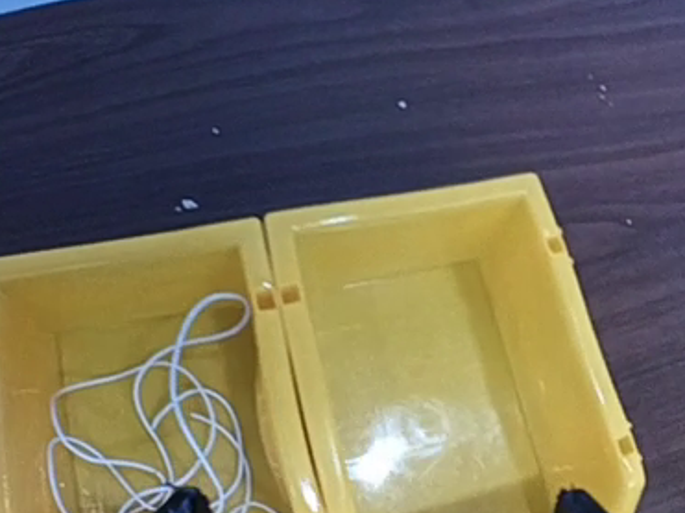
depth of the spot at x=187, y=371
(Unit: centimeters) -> 28.2 cm
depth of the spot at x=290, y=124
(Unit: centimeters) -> 35.1 cm
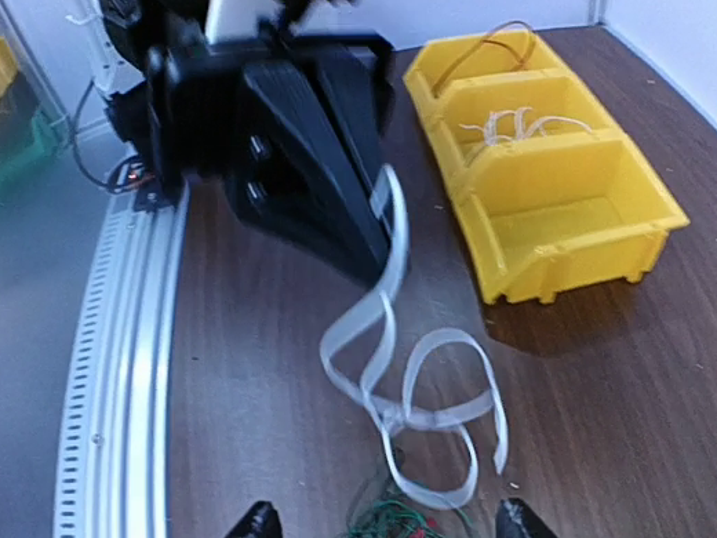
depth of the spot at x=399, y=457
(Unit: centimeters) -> 33.0 cm
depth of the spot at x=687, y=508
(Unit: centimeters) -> 25.4 cm
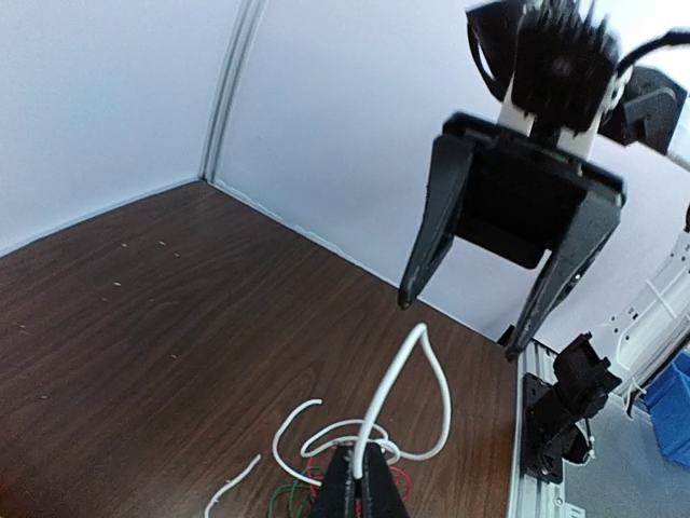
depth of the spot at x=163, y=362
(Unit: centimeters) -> 33.9 cm
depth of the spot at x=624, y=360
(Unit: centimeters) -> 34.0 cm
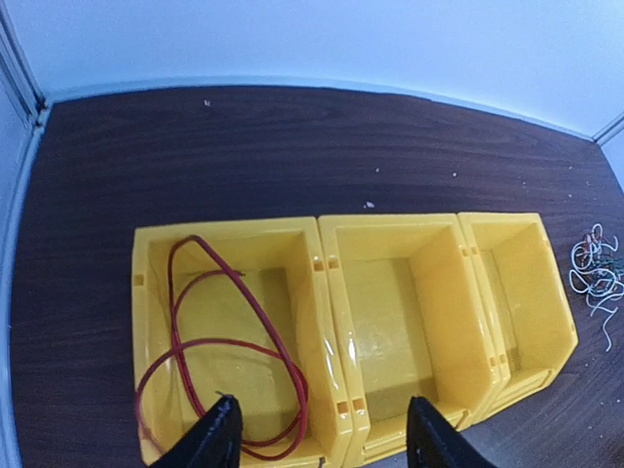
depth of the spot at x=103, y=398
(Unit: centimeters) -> 20.1 cm
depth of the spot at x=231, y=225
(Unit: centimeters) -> 20.2 cm
